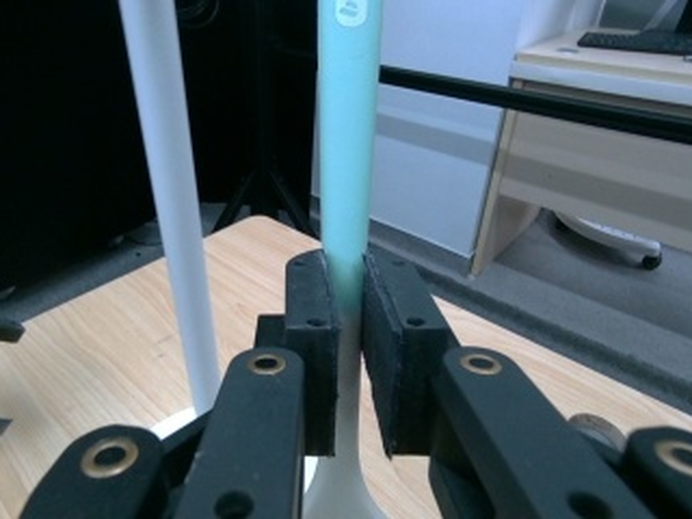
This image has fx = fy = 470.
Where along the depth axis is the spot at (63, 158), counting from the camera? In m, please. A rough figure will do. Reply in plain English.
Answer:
The spot at (63, 158) sits 1.4 m from the camera.
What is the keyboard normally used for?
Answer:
It is used for typing on a computer.
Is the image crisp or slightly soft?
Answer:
Slightly soft and grainy.
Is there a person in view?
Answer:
No, nobody is visible.
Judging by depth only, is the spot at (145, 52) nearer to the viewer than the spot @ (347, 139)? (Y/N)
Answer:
N
